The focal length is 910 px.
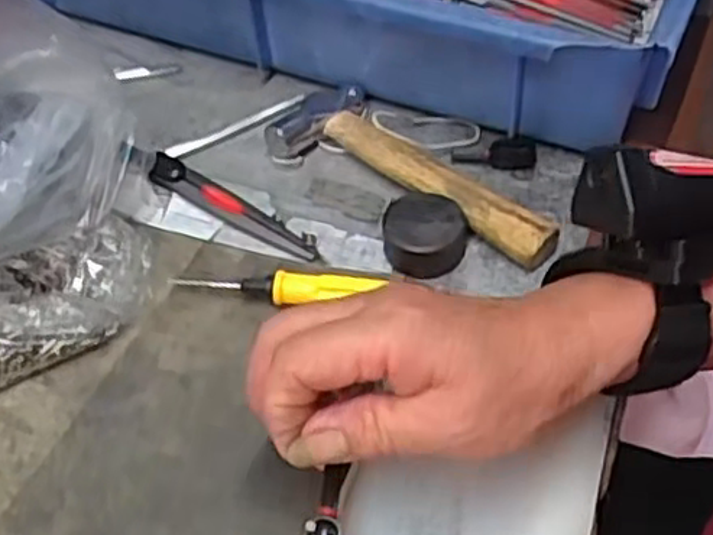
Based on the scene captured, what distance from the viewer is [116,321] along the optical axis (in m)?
0.407

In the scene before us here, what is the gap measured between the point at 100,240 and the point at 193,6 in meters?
0.156

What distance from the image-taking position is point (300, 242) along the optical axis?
0.442 meters

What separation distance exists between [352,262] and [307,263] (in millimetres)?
21

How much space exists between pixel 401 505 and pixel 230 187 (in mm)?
200

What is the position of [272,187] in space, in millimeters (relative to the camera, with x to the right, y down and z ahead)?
(-43, -41, 473)

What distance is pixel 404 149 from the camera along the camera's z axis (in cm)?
45.9

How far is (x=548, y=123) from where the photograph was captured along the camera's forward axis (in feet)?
1.542

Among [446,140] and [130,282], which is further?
[446,140]

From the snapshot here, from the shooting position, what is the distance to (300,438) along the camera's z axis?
1.002 ft

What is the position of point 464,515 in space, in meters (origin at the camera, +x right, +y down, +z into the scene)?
(0.041, 0.092, 0.342)

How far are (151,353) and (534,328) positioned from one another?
0.591ft

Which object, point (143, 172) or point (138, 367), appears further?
point (143, 172)

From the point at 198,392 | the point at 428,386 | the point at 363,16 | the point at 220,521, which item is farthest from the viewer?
the point at 363,16

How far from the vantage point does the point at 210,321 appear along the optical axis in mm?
413

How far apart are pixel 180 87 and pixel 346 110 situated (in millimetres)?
105

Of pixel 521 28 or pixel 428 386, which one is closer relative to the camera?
pixel 428 386

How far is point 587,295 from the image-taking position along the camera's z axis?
0.320 meters

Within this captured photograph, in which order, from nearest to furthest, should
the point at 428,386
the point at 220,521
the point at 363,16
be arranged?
the point at 428,386, the point at 220,521, the point at 363,16

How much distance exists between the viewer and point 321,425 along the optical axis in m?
0.305

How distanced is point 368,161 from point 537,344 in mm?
195

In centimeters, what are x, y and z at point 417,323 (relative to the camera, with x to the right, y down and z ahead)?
(1.9, 1.7, 28.8)

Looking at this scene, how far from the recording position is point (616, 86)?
0.438 meters
